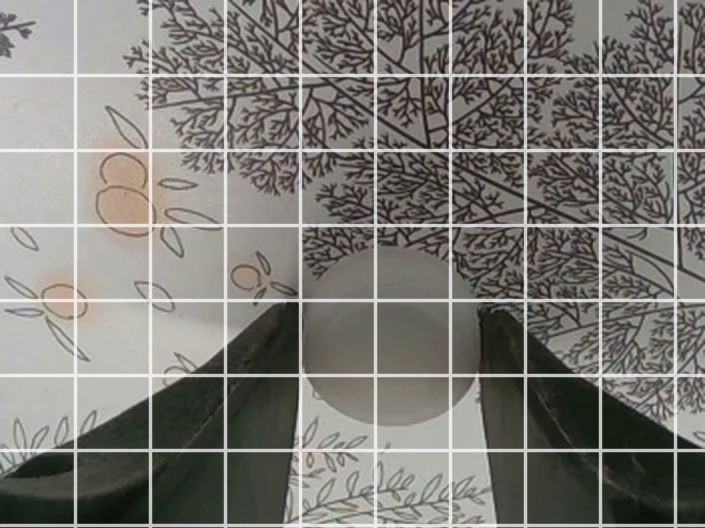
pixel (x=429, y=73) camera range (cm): 12.7
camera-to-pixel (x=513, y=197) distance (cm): 13.7
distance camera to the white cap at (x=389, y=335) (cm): 13.6
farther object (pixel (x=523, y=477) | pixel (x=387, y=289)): pixel (x=387, y=289)
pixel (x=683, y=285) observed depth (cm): 14.3
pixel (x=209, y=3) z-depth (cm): 12.4
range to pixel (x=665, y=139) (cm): 13.0
